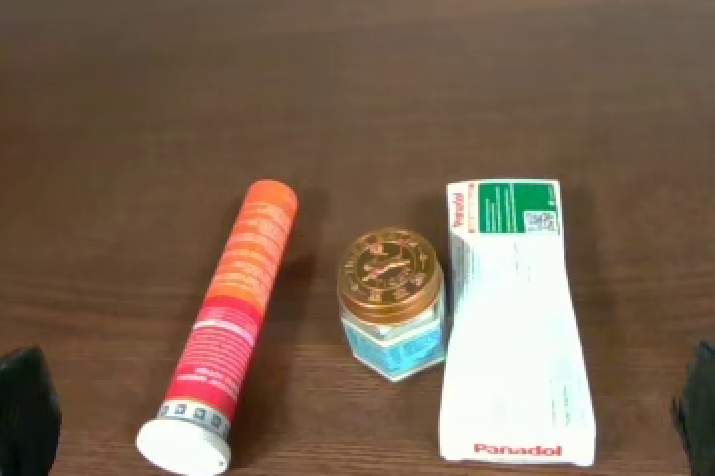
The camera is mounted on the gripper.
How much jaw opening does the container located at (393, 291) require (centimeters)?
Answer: 3.9 centimeters
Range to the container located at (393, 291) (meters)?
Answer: 0.237 meters
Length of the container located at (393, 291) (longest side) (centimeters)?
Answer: 6.1 centimeters
